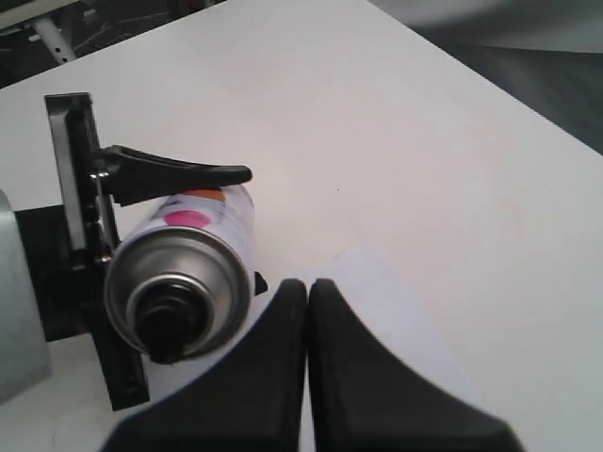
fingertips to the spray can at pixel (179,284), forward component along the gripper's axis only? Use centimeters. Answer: It's 5.9 cm.
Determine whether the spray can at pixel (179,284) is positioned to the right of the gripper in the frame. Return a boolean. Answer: False
